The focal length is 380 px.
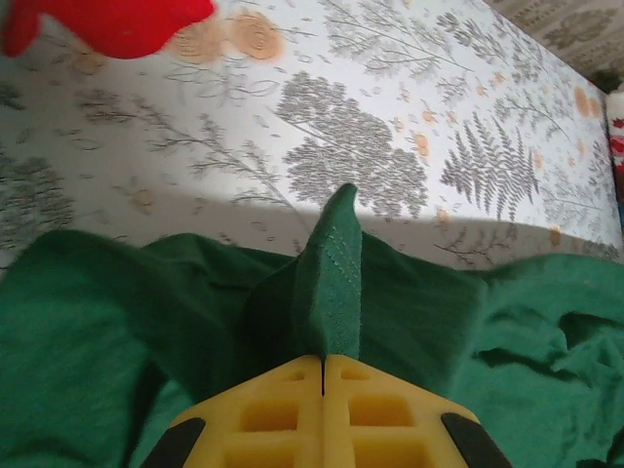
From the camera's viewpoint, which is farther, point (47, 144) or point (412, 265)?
point (412, 265)

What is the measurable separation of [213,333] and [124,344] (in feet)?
0.122

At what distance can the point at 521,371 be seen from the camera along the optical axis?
30.3cm

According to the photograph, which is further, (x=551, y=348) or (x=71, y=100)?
(x=551, y=348)

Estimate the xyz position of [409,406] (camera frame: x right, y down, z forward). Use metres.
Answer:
(0.017, 0.030, 0.067)

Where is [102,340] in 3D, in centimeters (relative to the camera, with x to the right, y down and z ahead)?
(-8.8, 4.4, 15.6)

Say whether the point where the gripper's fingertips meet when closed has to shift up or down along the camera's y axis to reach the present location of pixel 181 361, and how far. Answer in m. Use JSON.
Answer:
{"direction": "down", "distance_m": 0.021}

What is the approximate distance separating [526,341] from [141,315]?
29.7 centimetres

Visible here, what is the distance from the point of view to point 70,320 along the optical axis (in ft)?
0.491

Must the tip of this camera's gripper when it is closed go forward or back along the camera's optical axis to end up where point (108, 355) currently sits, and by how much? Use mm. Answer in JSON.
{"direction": "forward", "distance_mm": 64}

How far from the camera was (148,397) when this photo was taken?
163mm

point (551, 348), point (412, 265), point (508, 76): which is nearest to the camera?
point (412, 265)

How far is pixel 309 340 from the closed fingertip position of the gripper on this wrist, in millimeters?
9

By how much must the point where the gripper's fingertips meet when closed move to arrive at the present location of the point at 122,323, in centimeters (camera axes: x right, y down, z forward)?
(-8.4, 0.4, 6.7)

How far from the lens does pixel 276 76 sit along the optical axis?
0.731 ft

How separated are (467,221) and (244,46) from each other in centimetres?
21.4

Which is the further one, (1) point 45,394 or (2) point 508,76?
(2) point 508,76

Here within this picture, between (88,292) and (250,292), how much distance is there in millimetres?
68

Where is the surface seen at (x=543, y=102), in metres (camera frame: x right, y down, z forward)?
(0.254, -0.146, 0.418)

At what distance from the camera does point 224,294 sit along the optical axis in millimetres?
183

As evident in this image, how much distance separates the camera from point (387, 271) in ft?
0.804

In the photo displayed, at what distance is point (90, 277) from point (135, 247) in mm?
21

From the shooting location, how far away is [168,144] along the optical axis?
7.20 inches

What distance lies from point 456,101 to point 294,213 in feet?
0.649

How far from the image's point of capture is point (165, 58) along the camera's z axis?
0.187 m

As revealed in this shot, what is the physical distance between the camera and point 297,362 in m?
0.085

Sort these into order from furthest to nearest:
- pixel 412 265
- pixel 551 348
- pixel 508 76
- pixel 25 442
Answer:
pixel 508 76 > pixel 551 348 > pixel 412 265 > pixel 25 442
